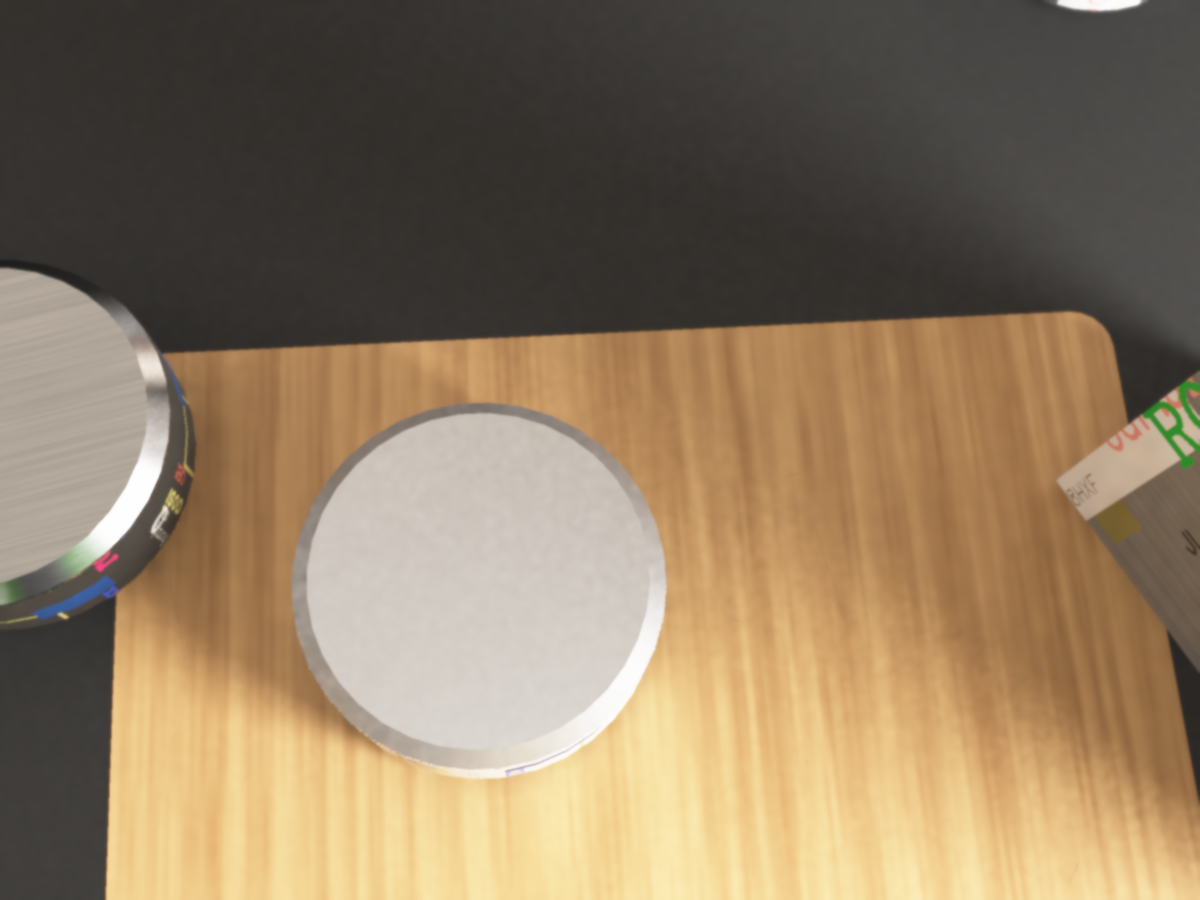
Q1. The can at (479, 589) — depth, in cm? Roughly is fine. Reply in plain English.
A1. Maybe 31 cm.

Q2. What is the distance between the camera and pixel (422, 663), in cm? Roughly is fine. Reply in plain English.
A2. 31 cm, roughly.

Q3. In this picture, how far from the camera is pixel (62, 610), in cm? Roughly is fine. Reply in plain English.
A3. It's 33 cm away.

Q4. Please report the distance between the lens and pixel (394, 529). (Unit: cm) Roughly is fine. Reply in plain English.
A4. I'd say 32 cm.

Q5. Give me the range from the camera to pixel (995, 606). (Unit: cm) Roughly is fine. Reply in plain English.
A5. That's 35 cm.

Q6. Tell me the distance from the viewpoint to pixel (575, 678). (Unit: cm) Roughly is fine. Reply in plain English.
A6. About 31 cm.

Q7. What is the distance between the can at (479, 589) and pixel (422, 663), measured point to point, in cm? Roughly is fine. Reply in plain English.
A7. I'd say 2 cm.

